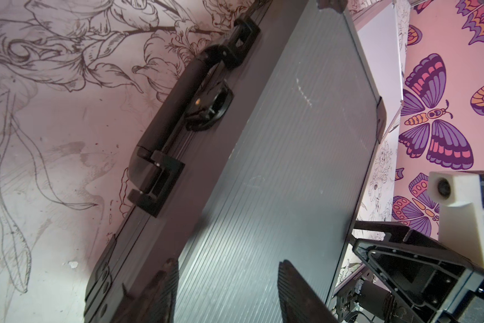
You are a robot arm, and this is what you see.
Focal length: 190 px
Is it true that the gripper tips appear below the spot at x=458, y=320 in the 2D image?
no
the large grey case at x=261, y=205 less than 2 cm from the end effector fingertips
no
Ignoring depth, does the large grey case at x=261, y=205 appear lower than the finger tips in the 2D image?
no
